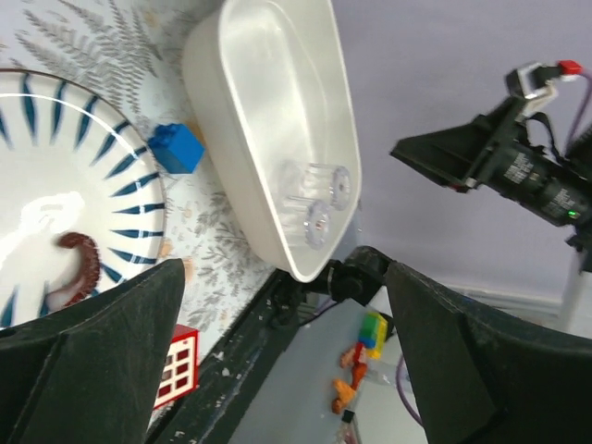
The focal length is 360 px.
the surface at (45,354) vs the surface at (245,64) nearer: surface at (45,354)
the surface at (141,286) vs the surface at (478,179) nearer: surface at (141,286)
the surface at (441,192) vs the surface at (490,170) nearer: surface at (490,170)
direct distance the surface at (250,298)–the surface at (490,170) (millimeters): 339
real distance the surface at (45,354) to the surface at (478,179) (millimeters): 396
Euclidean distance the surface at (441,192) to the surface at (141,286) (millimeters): 745
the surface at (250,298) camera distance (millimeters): 514
